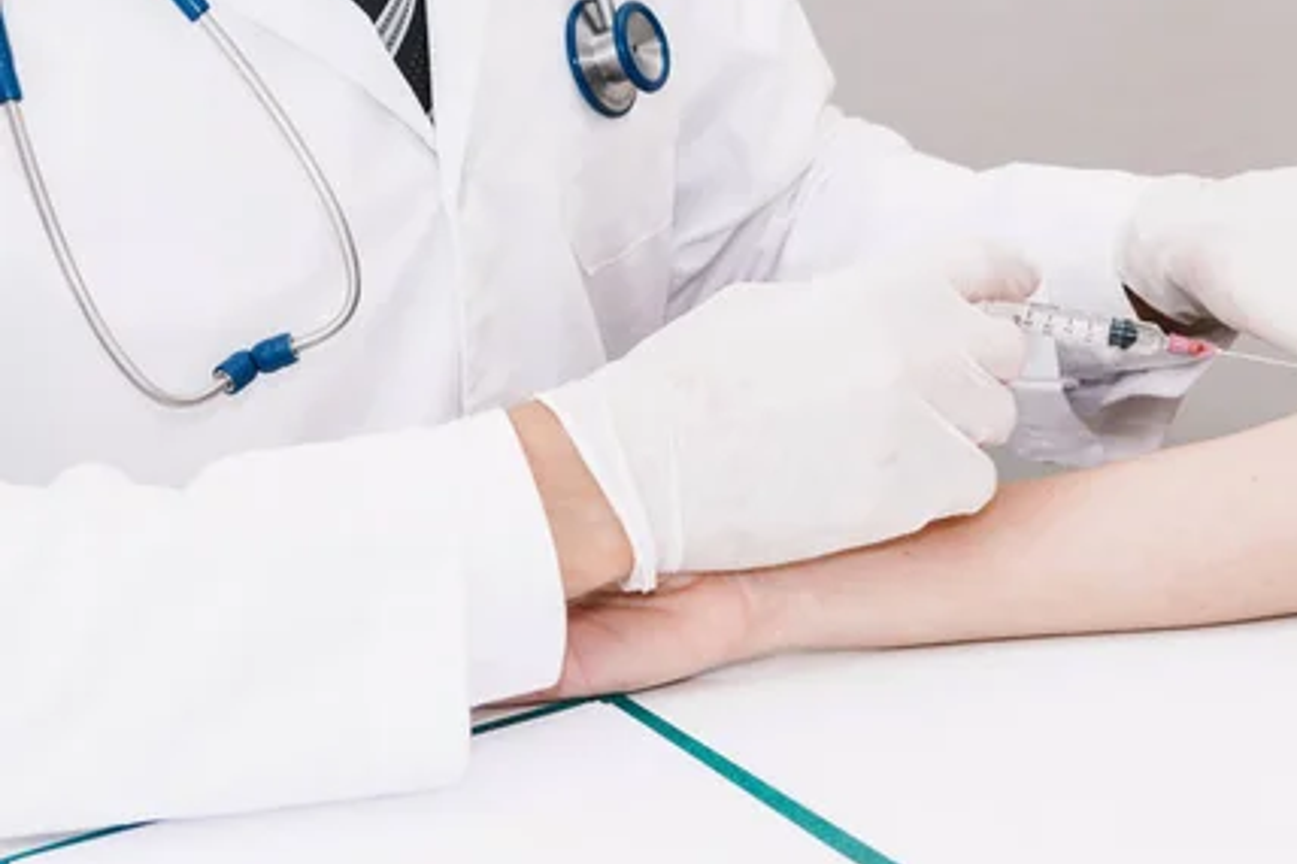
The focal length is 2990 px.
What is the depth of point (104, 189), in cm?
90.4
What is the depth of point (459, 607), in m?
0.82
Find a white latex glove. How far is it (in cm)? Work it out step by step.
Location: (804, 416)
Edges: (604, 483), (1022, 338)
Size in pixels = √((1022 - 604)² + (483 - 338)²) = 442 px
Real size ≈ 13.2 cm
Distance from the camera = focal length · real size / size in pixels = 2990 · 13.2 / 442 = 89.3 cm
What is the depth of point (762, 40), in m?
1.10
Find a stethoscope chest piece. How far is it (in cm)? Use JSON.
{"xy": [616, 50], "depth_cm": 100.5}
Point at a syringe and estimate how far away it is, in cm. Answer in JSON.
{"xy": [1119, 334], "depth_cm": 99.0}
